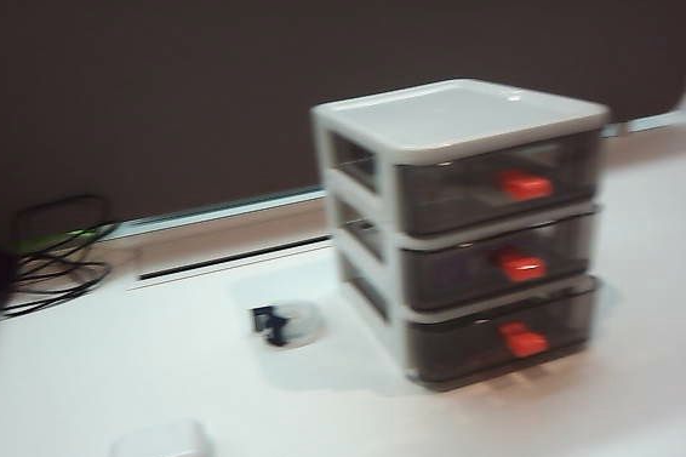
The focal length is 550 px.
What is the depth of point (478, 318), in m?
0.338
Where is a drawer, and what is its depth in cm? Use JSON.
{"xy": [447, 196], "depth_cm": 30.3}
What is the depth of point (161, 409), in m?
0.372
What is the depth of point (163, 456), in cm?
30.3
